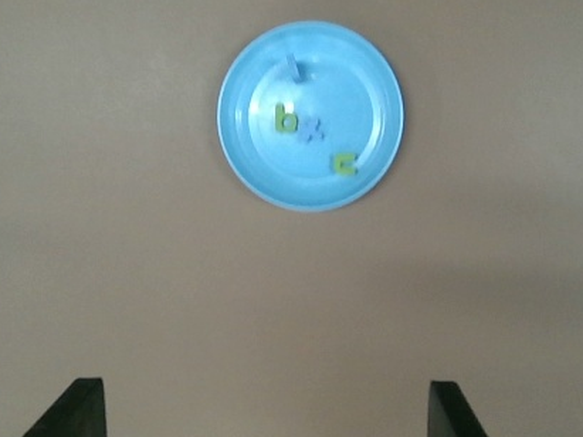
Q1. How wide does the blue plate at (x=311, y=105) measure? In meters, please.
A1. 0.198m

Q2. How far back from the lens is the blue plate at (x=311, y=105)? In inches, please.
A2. 23.9in

